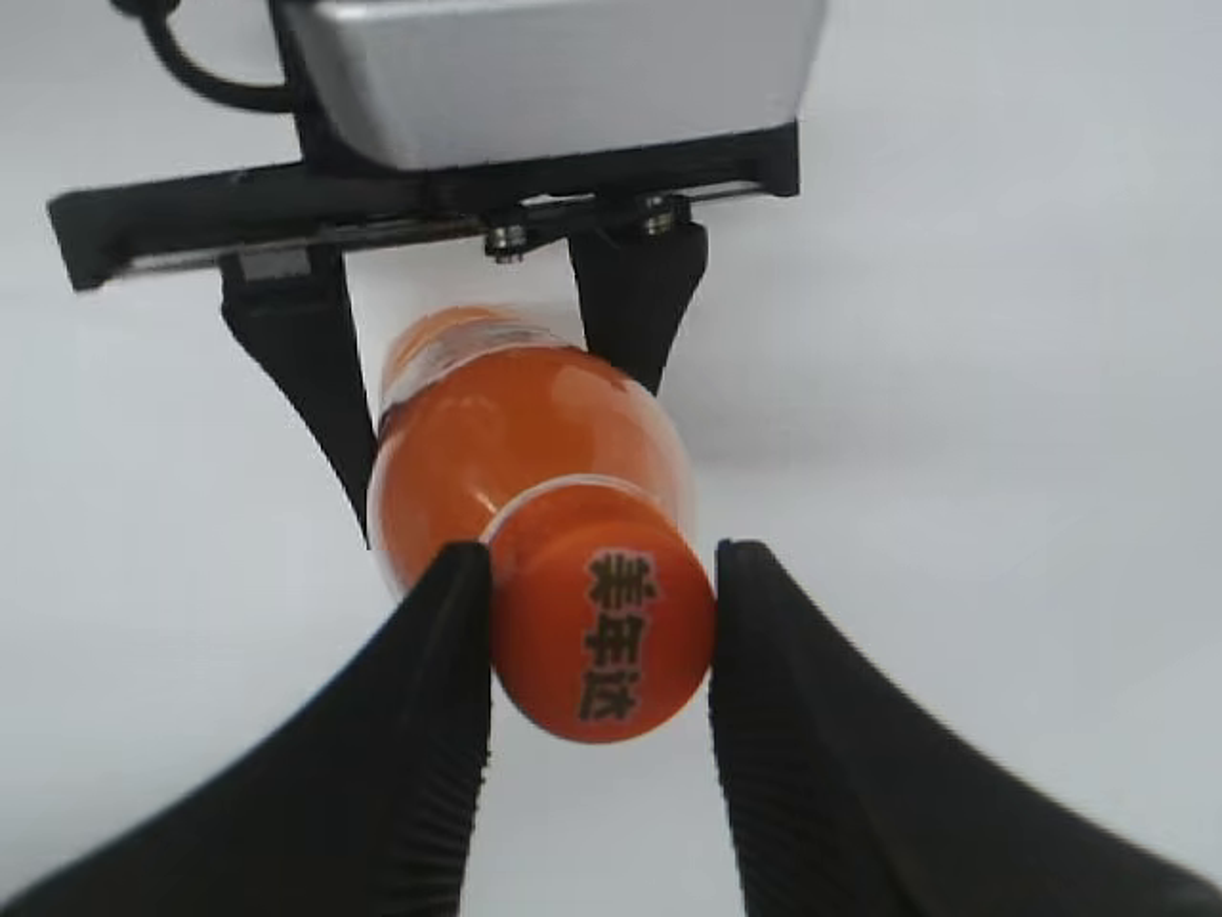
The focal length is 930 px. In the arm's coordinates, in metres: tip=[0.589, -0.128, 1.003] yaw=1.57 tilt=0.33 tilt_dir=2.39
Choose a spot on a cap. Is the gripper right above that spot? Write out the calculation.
Cap: pixel (604, 612)
Going straight down, the gripper lands at: (606, 619)
Error right in the picture ~ -0.002 m
Error up in the picture ~ 0.004 m
Picture right, in the arm's axes = (cos(yaw), sin(yaw)) = (cos(1.57), sin(1.57)) = (0.001, 1.000)
Picture up, in the arm's axes = (-sin(yaw), cos(yaw)) = (-1.000, 0.001)
Move = error right * picture right + error up * picture up = -0.002 * (0.001, 1.000) + 0.004 * (-1.000, 0.001) = (-0.004, -0.002) m
New position = tip + move = (0.589, -0.128) + (-0.004, -0.002) = (0.585, -0.130) m
Distance to move = sqrt((-0.004)**2 + (-0.002)**2) = 0.004 m
Lined up (within 0.02 m)? 0.004 < 0.02, so yes
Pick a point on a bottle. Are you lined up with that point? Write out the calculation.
Bottle: pixel (520, 444)
Going straight down, the gripper lands at: (606, 619)
Error right in the picture ~ -0.005 m
Error up in the picture ~ 0.016 m
Picture right, in the arm's axes = (cos(yaw), sin(yaw)) = (cos(1.57), sin(1.57)) = (0.001, 1.000)
Picture up, in the arm's axes = (-sin(yaw), cos(yaw)) = (-1.000, 0.001)
Move = error right * picture right + error up * picture up = -0.005 * (0.001, 1.000) + 0.016 * (-1.000, 0.001) = (-0.016, -0.005) m
New position = tip + move = (0.589, -0.128) + (-0.016, -0.005) = (0.573, -0.133) m
Distance to move = sqrt((-0.016)**2 + (-0.005)**2) = 0.017 m
Lined up (within 0.02 m)? 0.017 < 0.02, so yes
